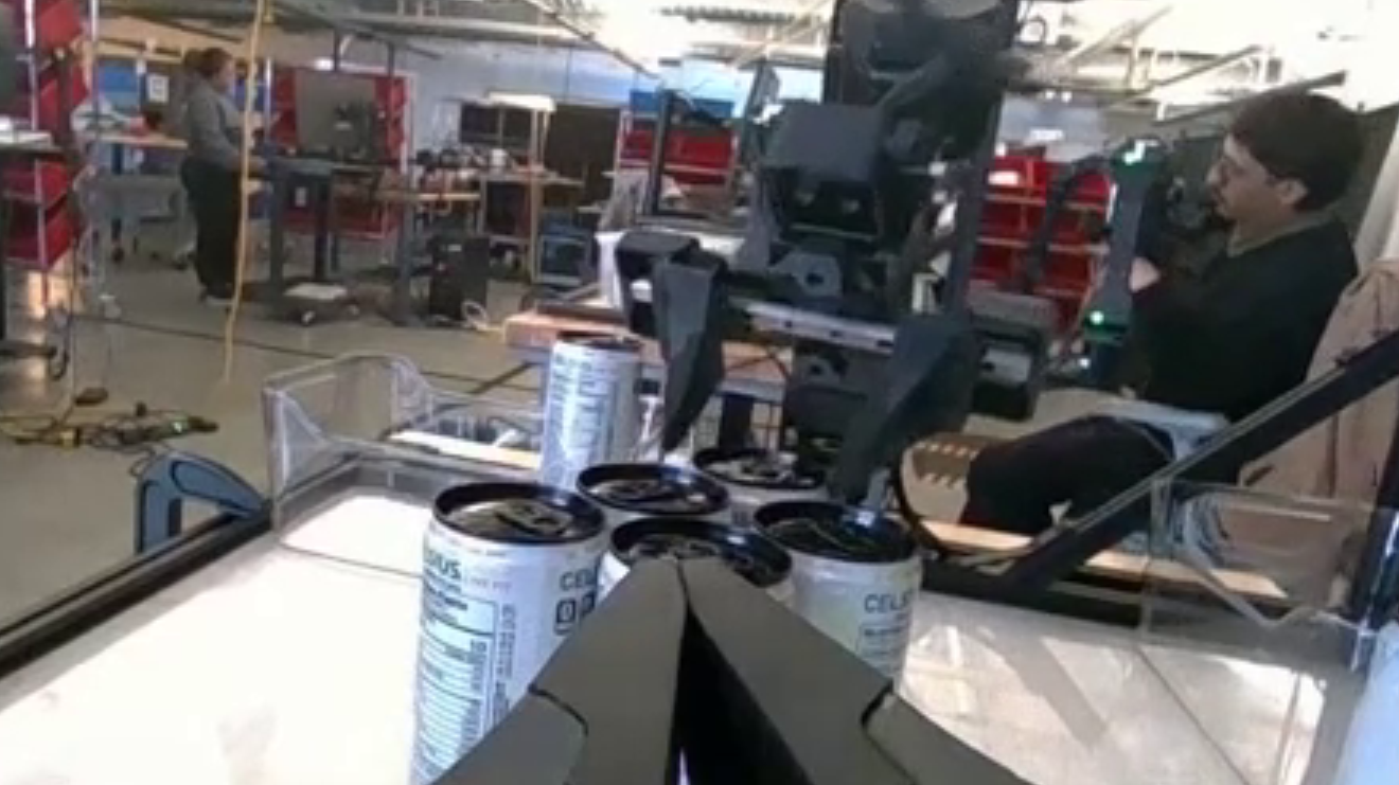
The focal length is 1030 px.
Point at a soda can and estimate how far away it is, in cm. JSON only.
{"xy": [853, 548], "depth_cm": 32.5}
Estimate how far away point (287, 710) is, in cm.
49.1
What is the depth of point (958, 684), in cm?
60.2
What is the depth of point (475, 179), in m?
4.863
